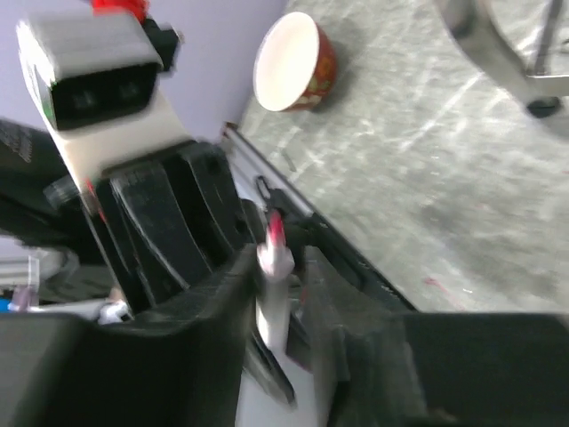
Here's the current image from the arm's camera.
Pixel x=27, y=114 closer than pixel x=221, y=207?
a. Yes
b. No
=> b.
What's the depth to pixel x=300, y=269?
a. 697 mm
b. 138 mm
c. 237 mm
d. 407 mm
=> d.
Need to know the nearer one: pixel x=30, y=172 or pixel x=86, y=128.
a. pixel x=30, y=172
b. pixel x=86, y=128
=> b.
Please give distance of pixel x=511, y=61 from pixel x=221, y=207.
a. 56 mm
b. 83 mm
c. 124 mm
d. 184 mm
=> d.
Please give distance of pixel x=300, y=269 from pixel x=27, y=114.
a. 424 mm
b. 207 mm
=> a.
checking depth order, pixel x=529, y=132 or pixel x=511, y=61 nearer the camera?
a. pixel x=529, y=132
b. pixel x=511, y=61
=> b.
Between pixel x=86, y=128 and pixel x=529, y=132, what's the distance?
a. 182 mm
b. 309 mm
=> b.
